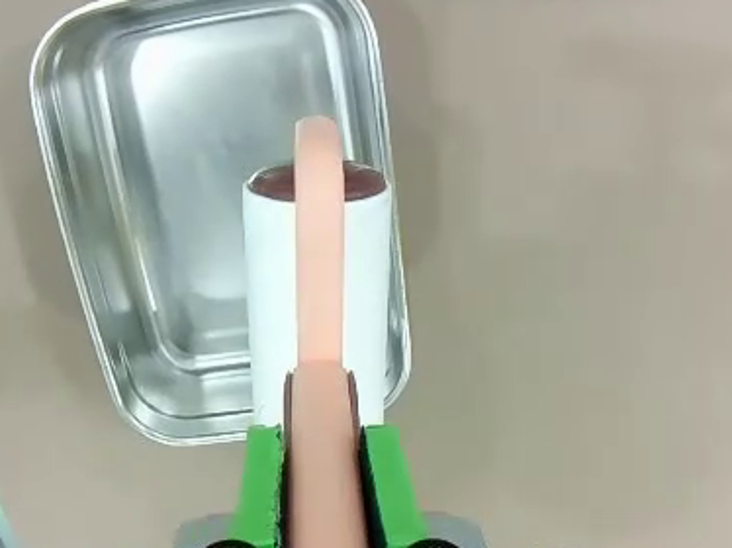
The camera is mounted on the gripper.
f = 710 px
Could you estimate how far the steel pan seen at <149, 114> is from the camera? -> 29.6 centimetres
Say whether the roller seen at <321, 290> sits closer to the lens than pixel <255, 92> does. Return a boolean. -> true
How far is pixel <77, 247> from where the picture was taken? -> 25.8 centimetres
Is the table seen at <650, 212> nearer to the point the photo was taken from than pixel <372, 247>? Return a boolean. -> false
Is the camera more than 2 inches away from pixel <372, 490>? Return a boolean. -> true
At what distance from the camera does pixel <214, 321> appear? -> 33.4 centimetres
